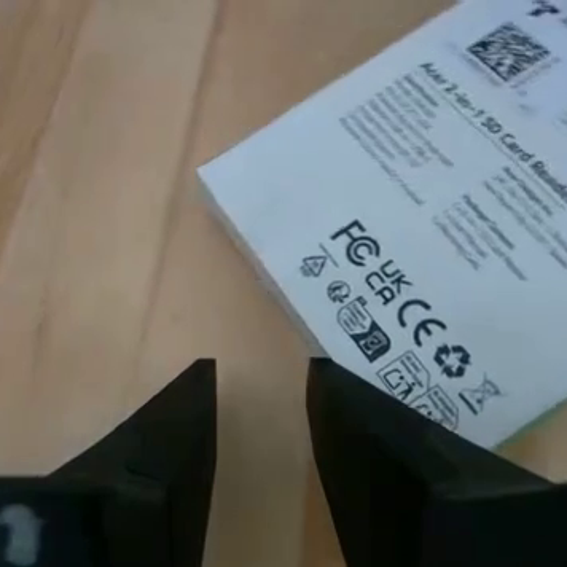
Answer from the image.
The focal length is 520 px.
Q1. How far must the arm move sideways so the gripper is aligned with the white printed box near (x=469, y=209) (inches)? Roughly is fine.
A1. 2 to the right

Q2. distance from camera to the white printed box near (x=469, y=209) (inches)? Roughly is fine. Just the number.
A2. 4

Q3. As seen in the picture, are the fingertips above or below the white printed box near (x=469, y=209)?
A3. below

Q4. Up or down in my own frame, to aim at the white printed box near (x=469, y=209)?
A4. up

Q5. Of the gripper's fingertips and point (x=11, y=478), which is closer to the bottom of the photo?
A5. point (x=11, y=478)

